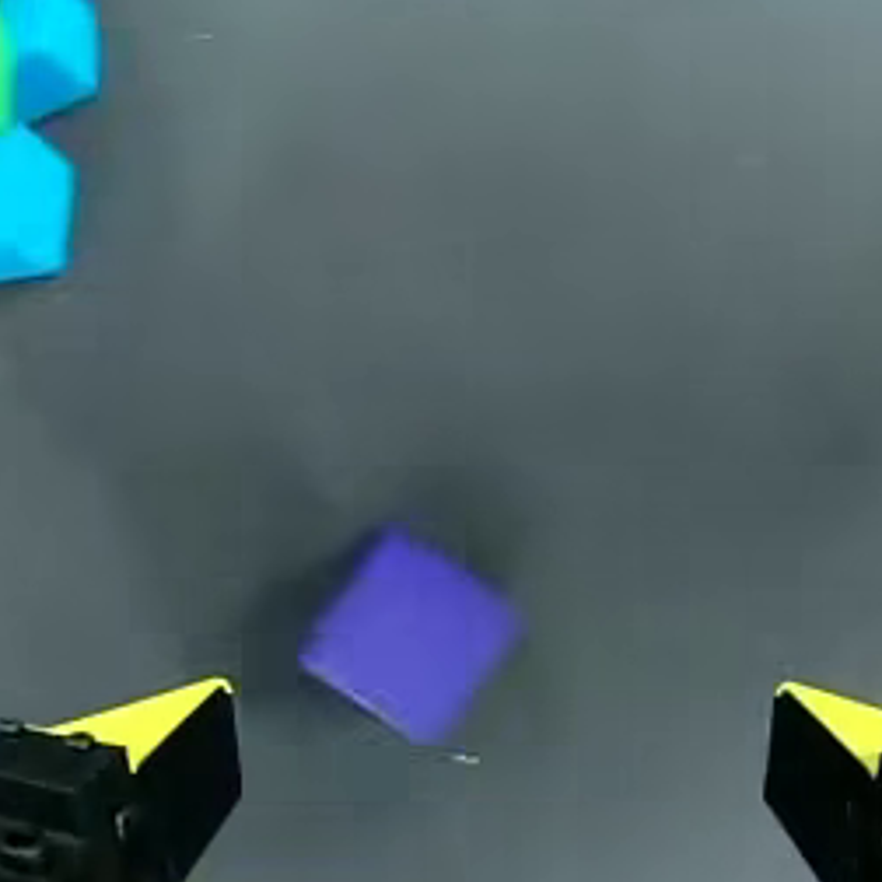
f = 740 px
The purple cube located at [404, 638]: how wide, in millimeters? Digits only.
33
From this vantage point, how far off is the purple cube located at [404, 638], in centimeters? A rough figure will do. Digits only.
13
